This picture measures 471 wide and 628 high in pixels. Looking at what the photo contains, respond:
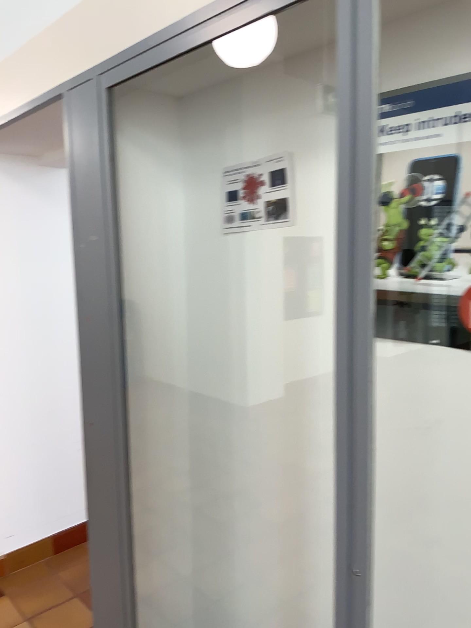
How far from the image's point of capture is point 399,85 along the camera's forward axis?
48.8 inches

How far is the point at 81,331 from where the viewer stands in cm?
166

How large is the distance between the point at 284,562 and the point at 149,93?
1574 mm

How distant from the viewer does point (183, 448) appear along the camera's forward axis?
192 cm

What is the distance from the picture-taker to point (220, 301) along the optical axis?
1.80 metres

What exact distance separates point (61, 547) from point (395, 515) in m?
2.22

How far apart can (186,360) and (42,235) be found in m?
1.30

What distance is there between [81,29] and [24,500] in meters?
2.30

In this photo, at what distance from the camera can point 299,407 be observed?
5.17 feet

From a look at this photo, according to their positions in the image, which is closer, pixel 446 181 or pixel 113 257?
pixel 446 181

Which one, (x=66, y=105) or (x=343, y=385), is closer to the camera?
(x=343, y=385)

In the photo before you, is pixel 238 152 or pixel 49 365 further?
pixel 49 365

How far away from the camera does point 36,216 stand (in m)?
2.70

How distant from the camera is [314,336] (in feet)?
4.92

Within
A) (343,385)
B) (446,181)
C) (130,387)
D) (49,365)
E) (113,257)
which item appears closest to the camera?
(343,385)

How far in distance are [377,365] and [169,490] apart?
3.18 feet

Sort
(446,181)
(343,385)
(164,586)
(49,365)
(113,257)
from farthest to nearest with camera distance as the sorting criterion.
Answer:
(49,365)
(164,586)
(113,257)
(446,181)
(343,385)

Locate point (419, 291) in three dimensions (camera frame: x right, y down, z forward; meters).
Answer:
(0.44, -0.04, 1.24)

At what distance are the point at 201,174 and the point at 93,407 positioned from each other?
34.0 inches

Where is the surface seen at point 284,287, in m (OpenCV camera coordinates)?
(0.15, -0.06, 1.57)

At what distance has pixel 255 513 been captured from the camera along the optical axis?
1.76m

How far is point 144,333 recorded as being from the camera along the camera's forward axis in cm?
177

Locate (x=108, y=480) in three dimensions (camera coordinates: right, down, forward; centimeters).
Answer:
(-41, 57, 170)
